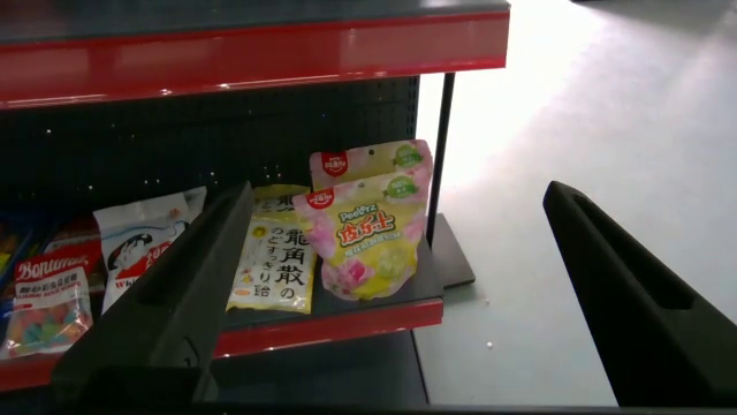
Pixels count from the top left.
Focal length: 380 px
Give me the range from the camera to the snack bags at (363, 219). (in centimeters) A rough figure will do. Format: JSON
Answer:
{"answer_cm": 51}
what depth is the surface at (500, 380) at
(in centimeters) A rough figure will do. Format: JSON
Answer:
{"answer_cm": 99}
Which is at less depth: the surface at (393, 175) or the surface at (665, 241)? Format: JSON
Answer:
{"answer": "surface at (393, 175)"}
Which sits further from the lens, the surface at (379, 231) or the surface at (306, 176)? Format: JSON
Answer:
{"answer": "surface at (306, 176)"}
Next: the surface at (582, 20) or the surface at (580, 369), which is closer to the camera? Format: JSON
Answer:
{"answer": "surface at (580, 369)"}
